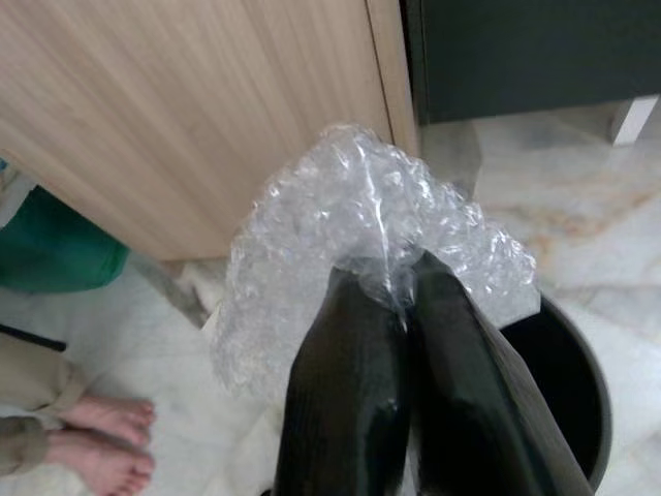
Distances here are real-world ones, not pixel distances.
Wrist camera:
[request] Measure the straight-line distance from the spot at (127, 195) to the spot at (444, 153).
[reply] about 64.0 cm
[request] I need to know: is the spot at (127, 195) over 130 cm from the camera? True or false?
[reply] false
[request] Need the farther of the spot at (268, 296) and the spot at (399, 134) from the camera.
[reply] the spot at (399, 134)
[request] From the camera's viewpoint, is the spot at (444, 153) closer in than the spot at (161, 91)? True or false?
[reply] false
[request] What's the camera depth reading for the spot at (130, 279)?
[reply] about 98.3 cm
